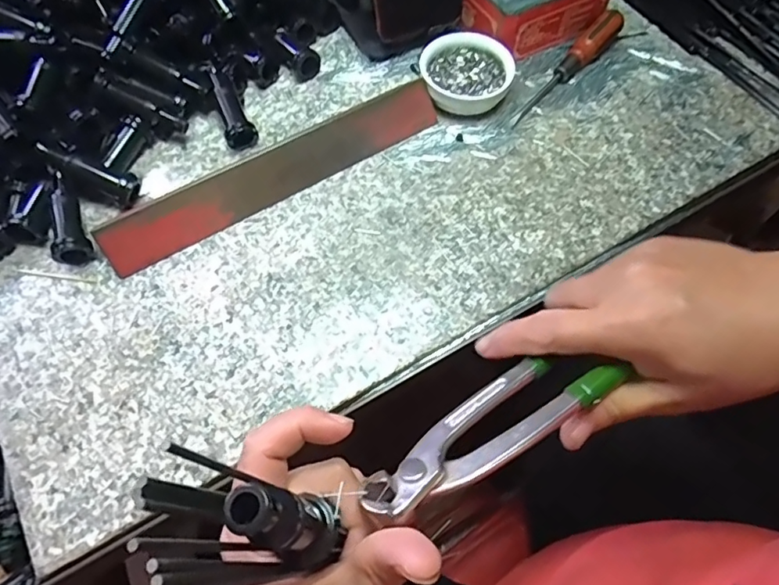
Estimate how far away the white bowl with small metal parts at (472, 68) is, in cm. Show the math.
Edge pixels: (419, 73), (515, 73)
Actual size: about 7.7 cm
Apparent size = 515 - 419 = 96 px
Focal length: about 530 px
Distance = focal length * actual size / apparent size = 530 * 7.7 / 96 = 42.5 cm
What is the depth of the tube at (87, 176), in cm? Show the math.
Edge pixels: (35, 144), (137, 197)
Actual size: about 8.0 cm
Apparent size = sqrt((137 - 35)^2 + (197 - 144)^2) = 115 px
Distance = focal length * actual size / apparent size = 530 * 8.0 / 115 = 36.9 cm
